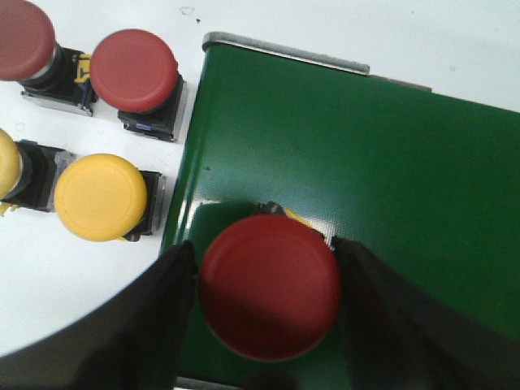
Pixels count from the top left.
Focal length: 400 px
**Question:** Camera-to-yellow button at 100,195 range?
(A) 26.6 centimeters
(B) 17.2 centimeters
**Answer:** B

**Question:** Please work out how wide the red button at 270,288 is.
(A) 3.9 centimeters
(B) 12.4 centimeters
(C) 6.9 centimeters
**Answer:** A

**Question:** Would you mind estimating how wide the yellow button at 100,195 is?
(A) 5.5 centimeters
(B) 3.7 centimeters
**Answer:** B

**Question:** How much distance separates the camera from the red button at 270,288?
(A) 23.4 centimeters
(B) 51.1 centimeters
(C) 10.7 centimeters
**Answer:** C

